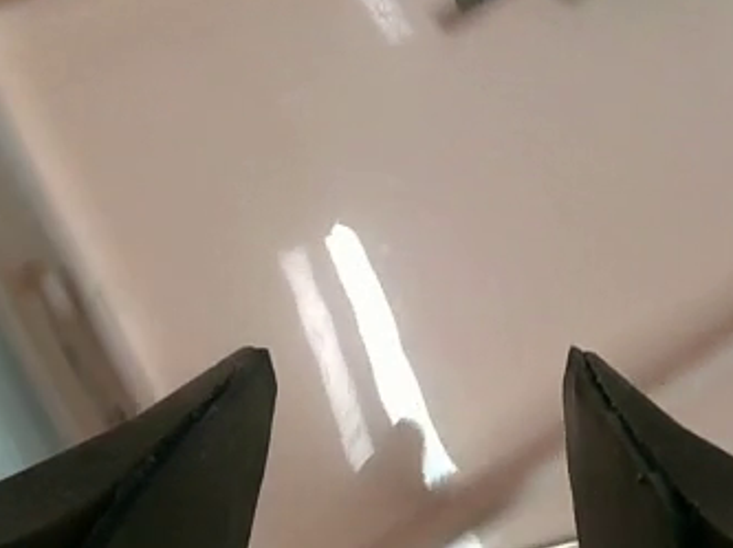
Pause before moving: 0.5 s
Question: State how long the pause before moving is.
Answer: The pause before moving is 0.5 s.

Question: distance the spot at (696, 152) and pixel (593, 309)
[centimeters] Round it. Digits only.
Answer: 6

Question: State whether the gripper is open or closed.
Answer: Open.

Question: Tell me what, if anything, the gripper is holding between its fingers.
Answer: The gripper isn't holding anything between its fingers.

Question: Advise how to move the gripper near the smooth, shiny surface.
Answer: Slowly, to avoid scratching it.

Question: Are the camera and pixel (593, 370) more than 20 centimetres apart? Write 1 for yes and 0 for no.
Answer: 0

